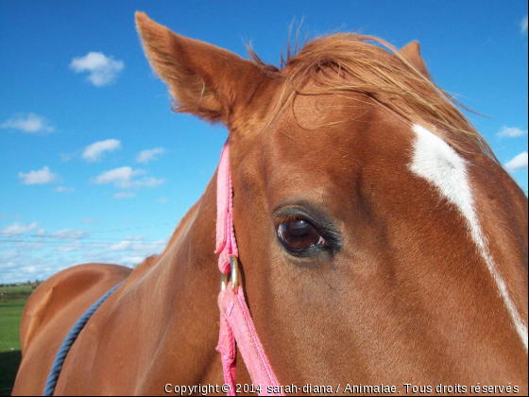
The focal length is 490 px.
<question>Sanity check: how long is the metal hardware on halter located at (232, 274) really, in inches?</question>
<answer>1.8 inches.</answer>
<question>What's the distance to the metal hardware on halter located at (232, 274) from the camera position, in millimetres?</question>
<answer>615 millimetres.</answer>
